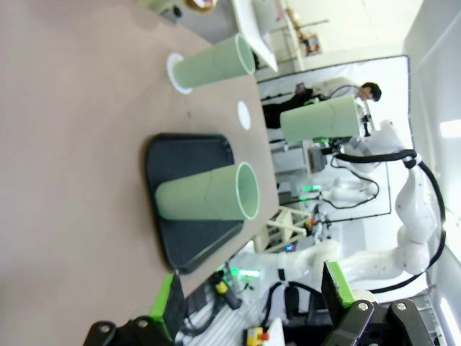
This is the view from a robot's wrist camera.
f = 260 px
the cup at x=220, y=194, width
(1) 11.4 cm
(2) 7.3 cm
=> 2
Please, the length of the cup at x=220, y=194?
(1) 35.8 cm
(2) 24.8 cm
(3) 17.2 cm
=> 3
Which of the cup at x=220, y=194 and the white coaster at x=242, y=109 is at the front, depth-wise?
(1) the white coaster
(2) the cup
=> 2
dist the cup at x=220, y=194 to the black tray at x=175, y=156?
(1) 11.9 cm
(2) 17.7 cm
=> 2
